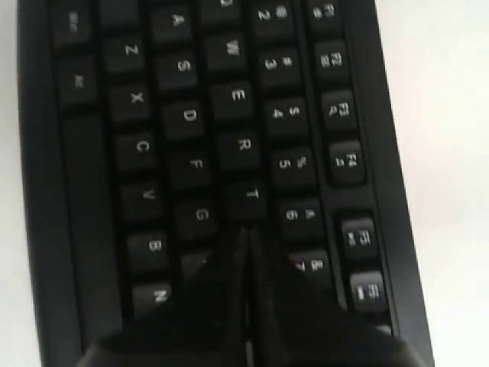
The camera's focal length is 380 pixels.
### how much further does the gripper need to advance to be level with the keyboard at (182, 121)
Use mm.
35 millimeters

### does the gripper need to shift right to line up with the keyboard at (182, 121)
Nope

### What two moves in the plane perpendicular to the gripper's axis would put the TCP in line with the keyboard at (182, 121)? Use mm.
24 millimeters left; 41 millimeters up

